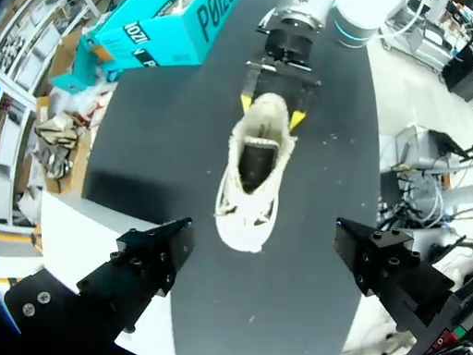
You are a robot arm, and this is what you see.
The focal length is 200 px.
Tearing strips off a print of this image starting at its bottom, which of the shoe or the teal shoebox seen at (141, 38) is torn away first?
the shoe
If I tell you to grab whichever is farther left in the image, which do you take, the shoe or the teal shoebox?
the teal shoebox
If this picture were projected onto a screen, which side would the teal shoebox be on for the audience in front: right or left?
left
